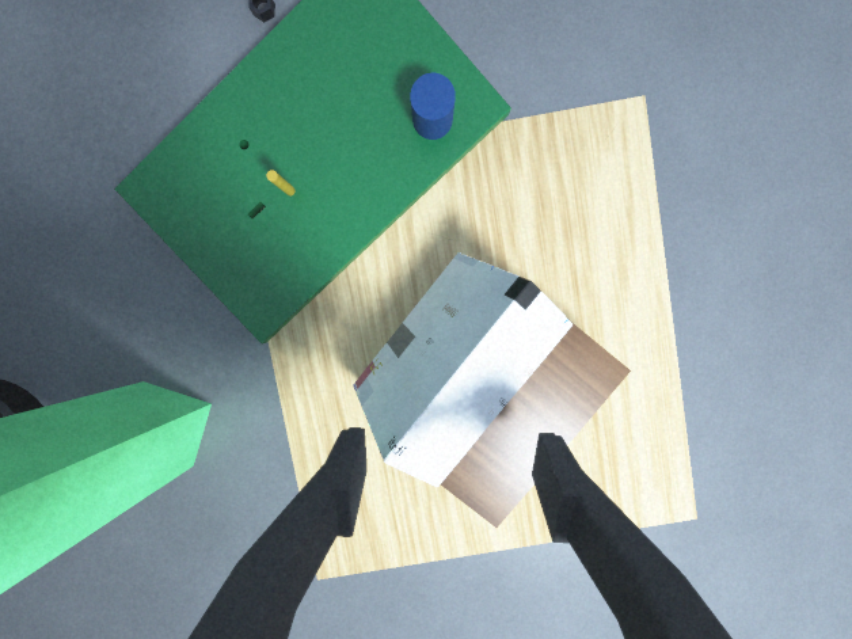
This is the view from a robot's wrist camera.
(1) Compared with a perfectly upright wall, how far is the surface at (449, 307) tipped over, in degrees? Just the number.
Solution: 28
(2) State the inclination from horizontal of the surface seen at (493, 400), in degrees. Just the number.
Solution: 28
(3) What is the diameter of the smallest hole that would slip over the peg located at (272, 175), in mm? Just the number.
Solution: 6
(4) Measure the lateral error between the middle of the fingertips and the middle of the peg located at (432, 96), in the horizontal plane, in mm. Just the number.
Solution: 173
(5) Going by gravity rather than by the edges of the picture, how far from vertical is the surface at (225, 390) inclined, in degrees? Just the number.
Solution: 90
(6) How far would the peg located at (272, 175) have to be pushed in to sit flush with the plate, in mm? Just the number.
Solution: 27
